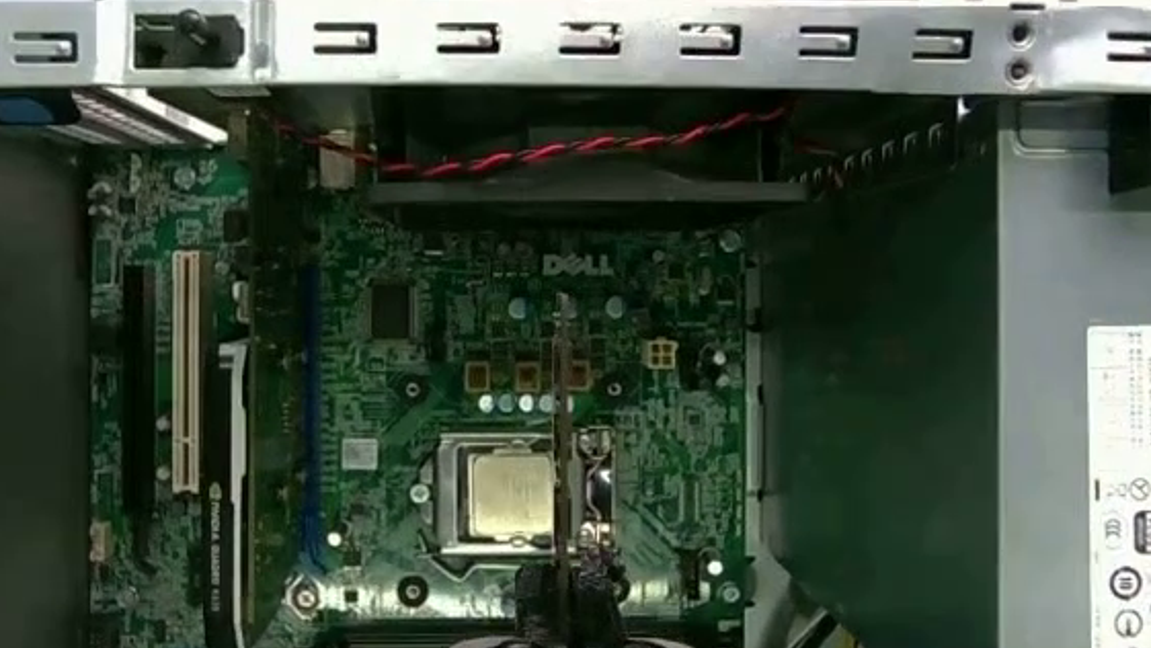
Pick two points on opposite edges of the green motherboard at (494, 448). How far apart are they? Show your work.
Actual size ≈ 24.2 cm
Endpoints: (93, 445), (743, 450)
Apparent size = √((743 − 93)² + (450 − 445)²) = 650 px
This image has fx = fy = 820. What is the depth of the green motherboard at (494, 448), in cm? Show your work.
Distance = focal length × actual size / apparent size = 820 × 24.2 / 650 = 30.5 cm
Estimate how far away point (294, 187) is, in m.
0.271
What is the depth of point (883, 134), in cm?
21.2
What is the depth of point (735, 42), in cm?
14.9
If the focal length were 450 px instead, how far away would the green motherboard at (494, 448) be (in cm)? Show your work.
Distance = focal length × actual size / apparent size = 450 × 24.2 / 650 = 16.8 cm
